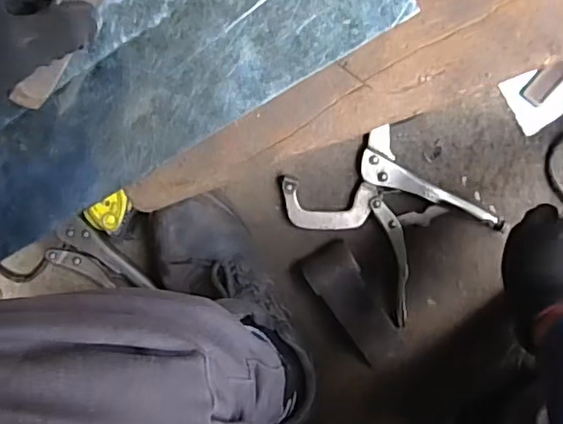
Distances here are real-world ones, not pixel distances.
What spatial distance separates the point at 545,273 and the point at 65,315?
13.01 inches

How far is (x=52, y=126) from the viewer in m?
0.406

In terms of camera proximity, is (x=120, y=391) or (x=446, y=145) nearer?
(x=120, y=391)

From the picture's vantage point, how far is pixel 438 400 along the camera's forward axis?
0.680 m

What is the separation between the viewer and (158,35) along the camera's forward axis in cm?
38.9

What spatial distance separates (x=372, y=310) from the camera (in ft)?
2.171

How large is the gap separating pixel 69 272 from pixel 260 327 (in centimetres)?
28.9

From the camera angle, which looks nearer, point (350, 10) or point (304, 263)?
point (350, 10)

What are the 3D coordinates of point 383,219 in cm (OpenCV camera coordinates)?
(11.8, 0.8, 66.3)

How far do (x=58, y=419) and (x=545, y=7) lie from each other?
36.3cm

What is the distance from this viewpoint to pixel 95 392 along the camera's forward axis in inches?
10.07

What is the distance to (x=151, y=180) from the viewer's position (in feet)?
1.315

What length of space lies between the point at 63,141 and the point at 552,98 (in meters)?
0.526

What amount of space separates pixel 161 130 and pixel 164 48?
2.22 inches

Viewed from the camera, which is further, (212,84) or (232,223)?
(232,223)

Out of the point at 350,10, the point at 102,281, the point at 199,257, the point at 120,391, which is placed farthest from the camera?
the point at 102,281

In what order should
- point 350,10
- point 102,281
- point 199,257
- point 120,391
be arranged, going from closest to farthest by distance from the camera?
point 120,391 < point 350,10 < point 199,257 < point 102,281

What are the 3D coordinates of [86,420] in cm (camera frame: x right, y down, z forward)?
(-8.1, 8.6, 24.4)

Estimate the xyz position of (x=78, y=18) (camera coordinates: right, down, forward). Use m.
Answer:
(-0.127, -0.120, 0.353)

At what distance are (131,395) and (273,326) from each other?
0.981 ft

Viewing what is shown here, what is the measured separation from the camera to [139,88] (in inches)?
15.45

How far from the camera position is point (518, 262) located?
448 millimetres

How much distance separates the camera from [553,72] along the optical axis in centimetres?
62.9
